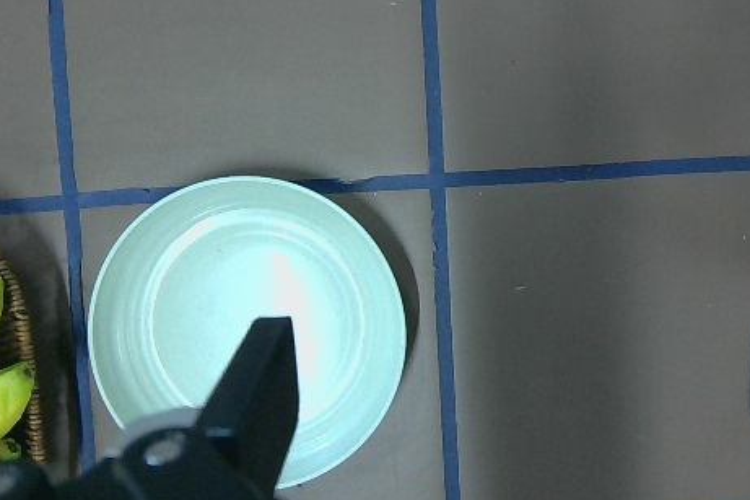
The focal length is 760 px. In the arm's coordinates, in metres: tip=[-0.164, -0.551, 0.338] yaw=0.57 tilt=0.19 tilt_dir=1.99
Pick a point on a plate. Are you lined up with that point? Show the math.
Plate: pixel (233, 250)
Spot straight below the gripper: (483, 200)
Gap right in the image ≈ -0.161 m
Gap up in the image ≈ -0.030 m
Image right, in the arm's axes = (cos(yaw), sin(yaw)) = (cos(0.57), sin(0.57)) = (0.842, 0.540)
Image up, in the arm's axes = (-sin(yaw), cos(yaw)) = (-0.540, 0.842)
Move = gap right × image right + gap up × image up = -0.161 × (0.842, 0.540) + (-0.030) × (-0.540, 0.842) = (-0.119, -0.112) m
Target = tip + move = (-0.164, -0.551) + (-0.119, -0.112) = (-0.283, -0.663) m
Distance to move = √((-0.119)² + (-0.112)²) = 0.163 m
Lined up (within 0.02 m)? 0.163 ≥ 0.02, so no
